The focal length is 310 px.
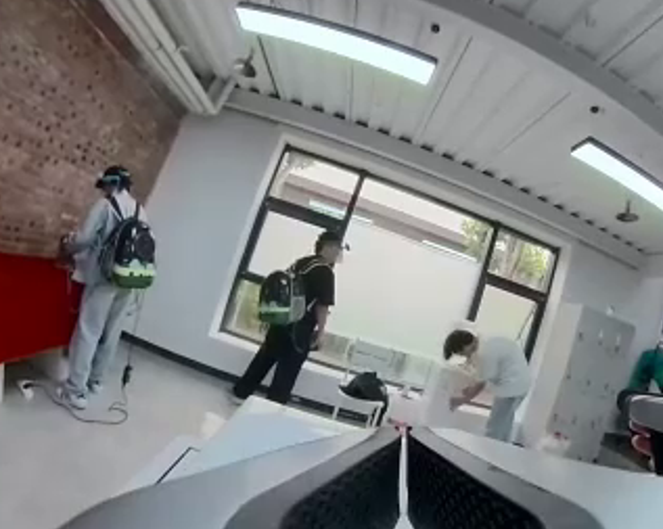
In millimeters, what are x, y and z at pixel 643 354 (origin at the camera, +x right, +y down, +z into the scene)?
(4046, 1206, 2831)

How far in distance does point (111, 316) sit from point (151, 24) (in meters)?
2.043

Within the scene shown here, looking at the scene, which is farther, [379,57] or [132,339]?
[132,339]

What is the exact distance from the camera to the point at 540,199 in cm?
301.7

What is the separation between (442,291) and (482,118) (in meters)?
1.941

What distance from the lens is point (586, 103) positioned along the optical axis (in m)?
1.539

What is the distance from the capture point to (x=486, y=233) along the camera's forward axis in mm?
3457

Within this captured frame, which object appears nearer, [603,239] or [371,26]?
[371,26]

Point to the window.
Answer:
(396, 256)

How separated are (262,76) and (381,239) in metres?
2.099

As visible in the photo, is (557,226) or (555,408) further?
(557,226)

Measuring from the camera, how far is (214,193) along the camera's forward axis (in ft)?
11.010

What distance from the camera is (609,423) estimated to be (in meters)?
2.637

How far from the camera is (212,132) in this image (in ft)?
11.149

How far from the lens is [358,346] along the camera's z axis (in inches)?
119.48

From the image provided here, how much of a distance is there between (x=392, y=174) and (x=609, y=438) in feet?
13.656

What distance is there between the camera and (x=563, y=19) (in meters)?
1.123

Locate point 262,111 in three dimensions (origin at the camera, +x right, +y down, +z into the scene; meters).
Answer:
(-0.775, -1.615, 3.266)
